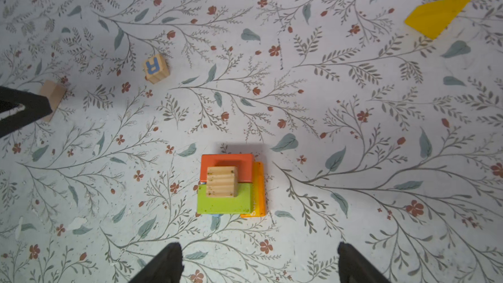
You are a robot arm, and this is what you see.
In a coordinate system for this image where y increases upward, would the wood block tower get a lower y value than the yellow block @ (440, 13)?
Answer:
Yes
If the picture were reflected across its vertical centre line, is the yellow block @ (440, 13) then to the left or right of the wood block tower?
Answer:
Left
Would shifting the wood block tower a little to the left in the picture bring it closer to the yellow block @ (440, 13) there?
Answer:
No
